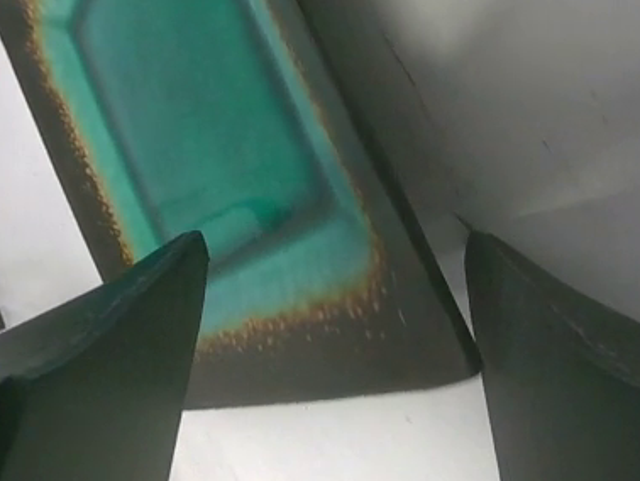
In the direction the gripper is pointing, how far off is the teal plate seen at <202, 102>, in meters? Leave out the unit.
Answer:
0.07
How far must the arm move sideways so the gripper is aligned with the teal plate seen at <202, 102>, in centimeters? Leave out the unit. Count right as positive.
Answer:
-4
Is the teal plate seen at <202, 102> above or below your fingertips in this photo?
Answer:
above
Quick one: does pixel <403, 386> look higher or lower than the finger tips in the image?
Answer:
lower
